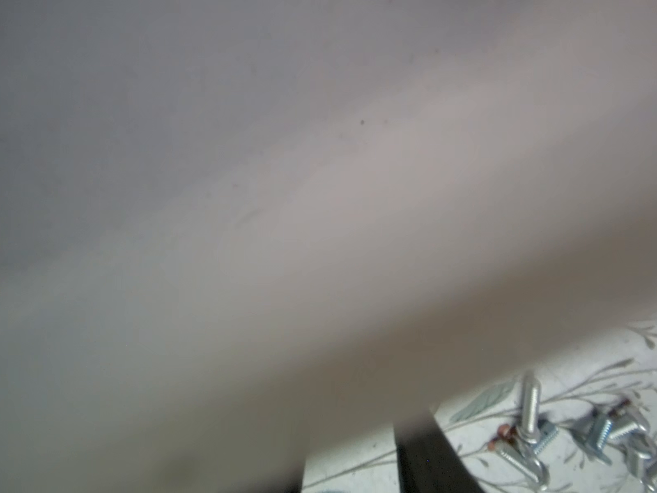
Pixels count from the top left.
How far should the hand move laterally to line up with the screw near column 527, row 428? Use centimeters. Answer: right 6.4 cm
